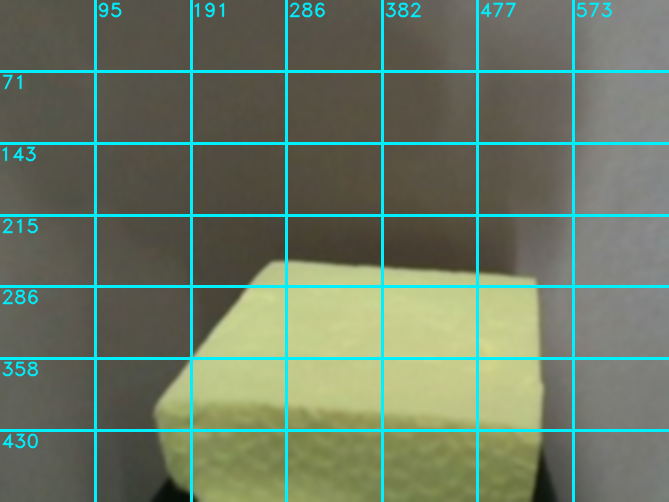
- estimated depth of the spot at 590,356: 7.6in
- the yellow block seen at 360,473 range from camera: 4.8in
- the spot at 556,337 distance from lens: 7.6in
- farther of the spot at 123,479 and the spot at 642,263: the spot at 123,479
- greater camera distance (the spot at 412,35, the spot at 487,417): the spot at 412,35
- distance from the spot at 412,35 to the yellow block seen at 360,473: 3.7in
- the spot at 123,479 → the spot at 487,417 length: 5.6in
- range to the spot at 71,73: 7.6in
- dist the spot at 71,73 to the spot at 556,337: 5.0in
